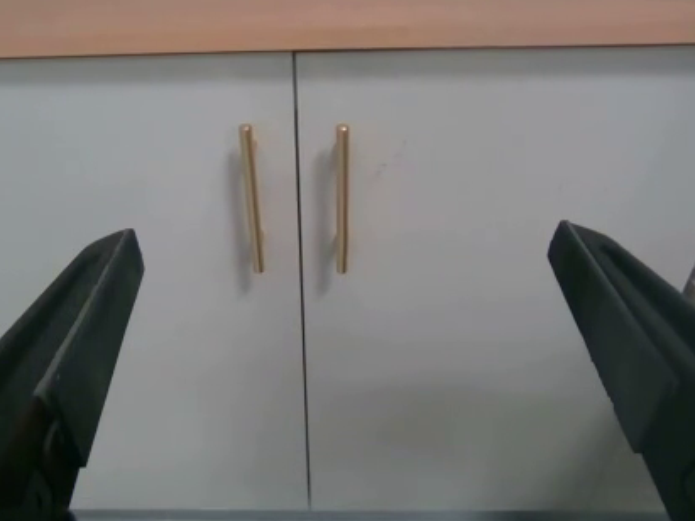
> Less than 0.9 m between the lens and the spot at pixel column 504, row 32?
Yes.
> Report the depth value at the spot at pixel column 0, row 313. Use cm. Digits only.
58.4
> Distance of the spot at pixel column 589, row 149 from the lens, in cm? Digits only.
50.4
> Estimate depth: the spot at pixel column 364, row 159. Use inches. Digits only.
19.6
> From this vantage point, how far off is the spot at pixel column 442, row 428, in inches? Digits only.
28.8
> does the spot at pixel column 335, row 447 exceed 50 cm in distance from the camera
Yes.
